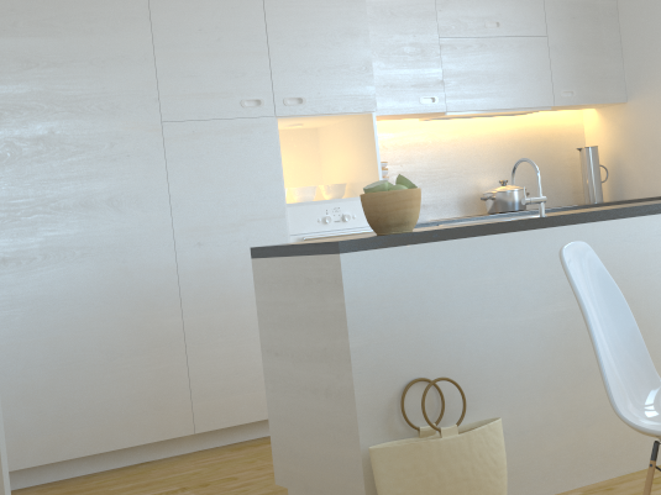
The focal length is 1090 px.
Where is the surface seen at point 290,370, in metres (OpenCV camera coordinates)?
(-0.14, 0.42, 3.72)

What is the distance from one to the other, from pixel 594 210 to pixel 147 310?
206 cm

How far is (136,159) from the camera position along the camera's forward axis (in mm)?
4941

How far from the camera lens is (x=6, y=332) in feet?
15.1

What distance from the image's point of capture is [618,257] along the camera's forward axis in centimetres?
398

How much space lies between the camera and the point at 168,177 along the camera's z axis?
5.02m

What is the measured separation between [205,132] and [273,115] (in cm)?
38

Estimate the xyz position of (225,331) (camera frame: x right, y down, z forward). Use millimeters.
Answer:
(-496, 396, 5145)

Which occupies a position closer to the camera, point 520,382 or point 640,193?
point 520,382

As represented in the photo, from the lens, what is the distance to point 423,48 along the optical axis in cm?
604

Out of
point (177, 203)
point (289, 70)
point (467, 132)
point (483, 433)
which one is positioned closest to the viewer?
point (483, 433)

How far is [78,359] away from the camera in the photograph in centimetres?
477

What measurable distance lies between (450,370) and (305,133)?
9.06 ft

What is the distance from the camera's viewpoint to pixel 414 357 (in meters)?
3.50

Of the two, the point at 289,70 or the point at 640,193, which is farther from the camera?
the point at 640,193

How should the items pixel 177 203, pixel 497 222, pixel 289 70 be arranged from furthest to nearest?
pixel 289 70, pixel 177 203, pixel 497 222

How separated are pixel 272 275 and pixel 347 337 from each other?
19.3 inches

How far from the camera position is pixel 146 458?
5.01 meters

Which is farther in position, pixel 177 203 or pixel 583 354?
pixel 177 203

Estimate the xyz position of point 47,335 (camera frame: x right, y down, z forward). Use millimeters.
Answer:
(-1227, 380, 4703)

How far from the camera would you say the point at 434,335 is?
355cm

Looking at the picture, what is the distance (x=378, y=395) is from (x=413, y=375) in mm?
144

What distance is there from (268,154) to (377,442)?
220 cm
